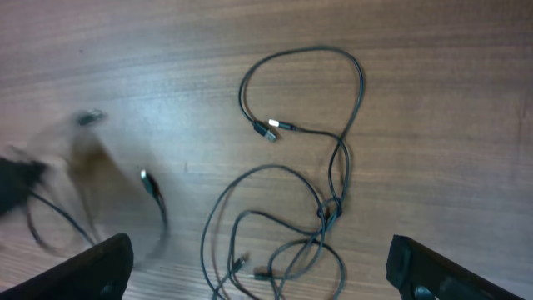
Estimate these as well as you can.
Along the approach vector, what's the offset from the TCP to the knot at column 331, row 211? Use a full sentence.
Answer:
The axial distance from the jaws to the knot at column 331, row 211 is 0.190 m.
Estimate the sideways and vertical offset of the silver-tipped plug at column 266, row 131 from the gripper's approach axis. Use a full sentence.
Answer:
The in-plane displacement from the gripper axis to the silver-tipped plug at column 266, row 131 amounts to 0.001 m right and 0.047 m down.
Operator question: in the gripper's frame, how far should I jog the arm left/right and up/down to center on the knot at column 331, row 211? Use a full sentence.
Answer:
In the tool frame, pointing the fingers straight at the knot at column 331, row 211 calls for a shift of 0.079 m right and 0.129 m down.
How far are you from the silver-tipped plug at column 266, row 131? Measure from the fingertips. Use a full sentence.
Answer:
From the fingertips, the distance to the silver-tipped plug at column 266, row 131 comes to 0.246 m.
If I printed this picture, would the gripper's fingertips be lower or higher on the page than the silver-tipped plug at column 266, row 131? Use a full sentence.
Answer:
The gripper's fingertips are lower in the picture.
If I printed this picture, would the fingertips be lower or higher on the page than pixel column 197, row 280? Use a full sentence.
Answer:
The fingertips are higher in the picture.
